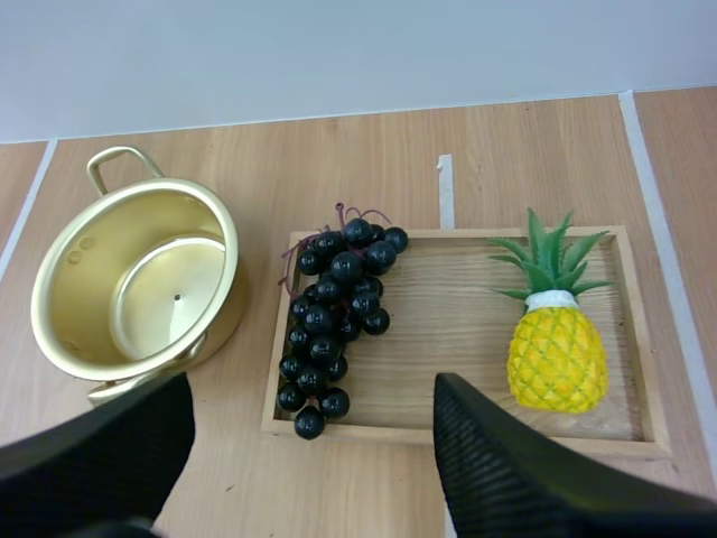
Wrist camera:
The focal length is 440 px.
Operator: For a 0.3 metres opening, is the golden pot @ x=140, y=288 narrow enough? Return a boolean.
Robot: True
